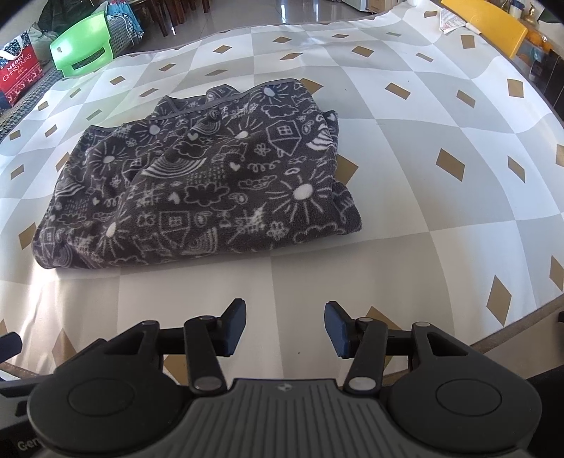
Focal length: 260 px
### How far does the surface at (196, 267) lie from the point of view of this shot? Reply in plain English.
Along the camera's viewing axis, the surface at (196, 267) is 24.8 centimeters out.

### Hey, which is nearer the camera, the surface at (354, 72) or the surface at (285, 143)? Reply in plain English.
Comparing the surface at (354, 72) with the surface at (285, 143), the nearer to the camera is the surface at (285, 143).

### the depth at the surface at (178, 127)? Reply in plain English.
From the viewpoint of this photo, the surface at (178, 127) is 31.0 centimeters away.

